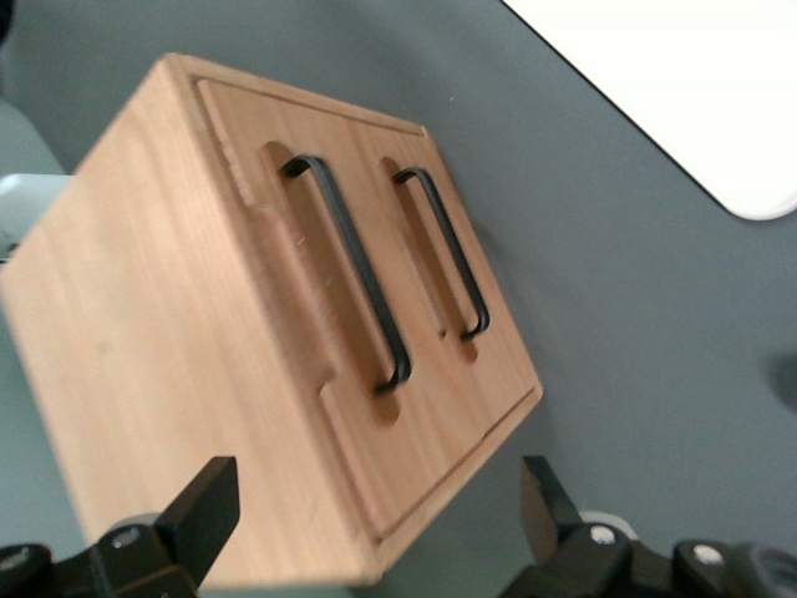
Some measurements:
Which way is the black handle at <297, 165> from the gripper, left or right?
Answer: left
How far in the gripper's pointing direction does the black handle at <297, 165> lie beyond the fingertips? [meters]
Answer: about 0.186 m
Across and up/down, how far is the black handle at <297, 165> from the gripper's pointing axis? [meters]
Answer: left: 0.064 m, then up: 0.121 m
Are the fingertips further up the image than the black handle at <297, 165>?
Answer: no
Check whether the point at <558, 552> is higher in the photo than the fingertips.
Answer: no
